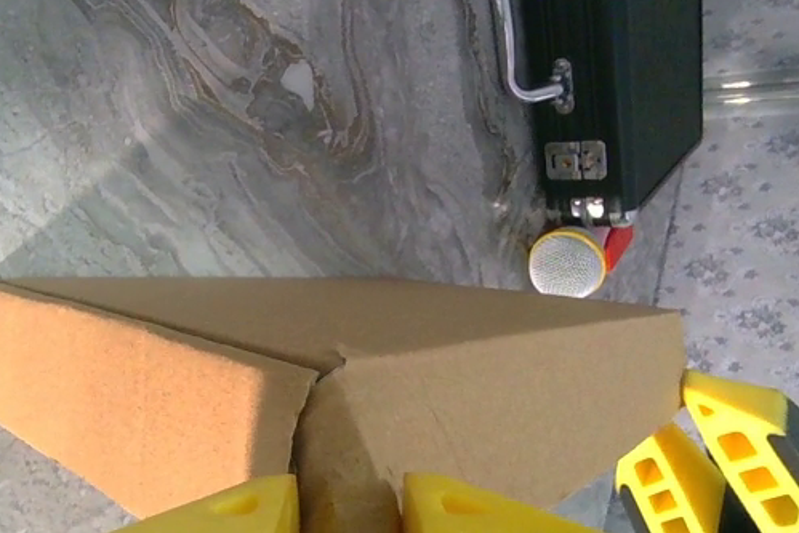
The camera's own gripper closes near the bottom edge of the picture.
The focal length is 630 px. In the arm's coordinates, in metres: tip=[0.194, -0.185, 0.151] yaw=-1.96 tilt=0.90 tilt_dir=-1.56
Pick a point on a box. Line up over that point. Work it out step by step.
Box: at (457, 368)
Spot straight below the gripper: (210, 449)
Gap right in the image ≈ 0.041 m
Gap up in the image ≈ 0.011 m
Image right, in the arm's axes = (cos(yaw), sin(yaw)) = (cos(-1.96), sin(-1.96)) = (-0.379, -0.925)
Image up, in the arm's axes = (-sin(yaw), cos(yaw)) = (0.925, -0.379)
Move = gap right × image right + gap up × image up = 0.041 × (-0.379, -0.925) + 0.011 × (0.925, -0.379) = (-0.005, -0.042) m
New position = tip + move = (0.194, -0.185) + (-0.005, -0.042) = (0.189, -0.227) m
Distance to move = √((-0.005)² + (-0.042)²) = 0.042 m
Lined up already (within 0.02 m)? 0.042 ≥ 0.02, so no
